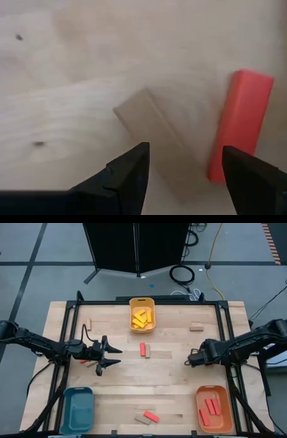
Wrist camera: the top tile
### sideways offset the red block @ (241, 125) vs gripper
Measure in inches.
It comes to 1.5 inches to the right.

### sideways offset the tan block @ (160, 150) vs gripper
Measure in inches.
It comes to 0.6 inches to the left.

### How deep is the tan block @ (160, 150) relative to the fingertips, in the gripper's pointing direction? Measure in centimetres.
About 2.6 centimetres along the axis.

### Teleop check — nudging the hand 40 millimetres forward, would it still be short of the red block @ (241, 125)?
no

